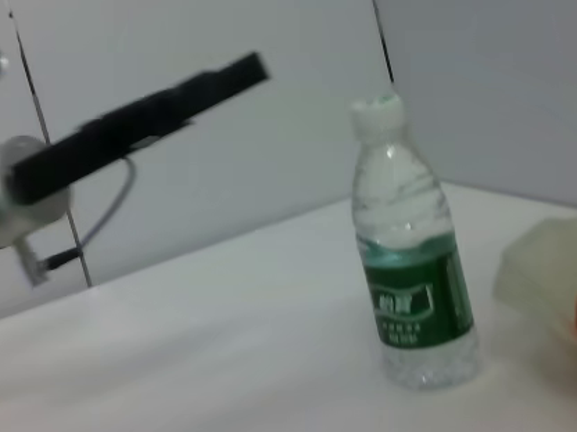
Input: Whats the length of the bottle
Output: about 18.0 cm
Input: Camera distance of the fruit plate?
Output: about 55.6 cm
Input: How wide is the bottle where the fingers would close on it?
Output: about 5.9 cm
